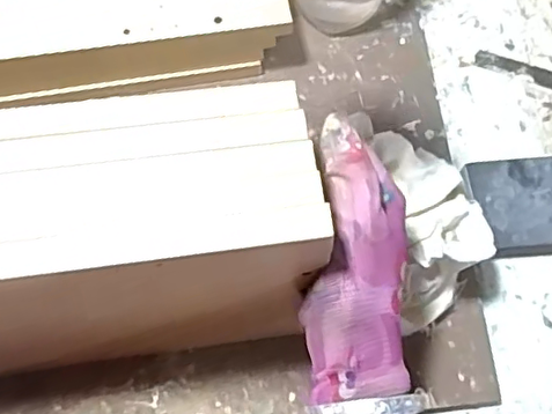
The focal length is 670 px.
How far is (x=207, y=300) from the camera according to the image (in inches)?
13.78

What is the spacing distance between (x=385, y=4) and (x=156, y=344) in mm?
333

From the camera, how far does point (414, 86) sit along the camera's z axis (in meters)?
0.526

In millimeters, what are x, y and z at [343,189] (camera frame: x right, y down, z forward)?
(33, -9, 318)

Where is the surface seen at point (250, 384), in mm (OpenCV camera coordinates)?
(-16, 118, 445)

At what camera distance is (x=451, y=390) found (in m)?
0.440

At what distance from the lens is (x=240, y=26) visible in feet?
1.578

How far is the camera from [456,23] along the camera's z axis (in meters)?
0.568

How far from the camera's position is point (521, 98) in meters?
0.539

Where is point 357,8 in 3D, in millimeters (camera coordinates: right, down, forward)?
(66, -159, 527)

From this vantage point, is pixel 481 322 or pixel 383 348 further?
pixel 481 322

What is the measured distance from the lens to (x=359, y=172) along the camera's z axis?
0.319 metres

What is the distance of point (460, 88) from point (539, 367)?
9.09 inches

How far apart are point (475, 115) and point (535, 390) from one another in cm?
21.9

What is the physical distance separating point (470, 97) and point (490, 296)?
16.9 centimetres

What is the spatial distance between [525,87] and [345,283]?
32.4 cm

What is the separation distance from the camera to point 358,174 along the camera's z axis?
318 mm

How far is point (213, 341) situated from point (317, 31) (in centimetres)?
26.4

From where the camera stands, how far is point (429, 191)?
16.46 inches
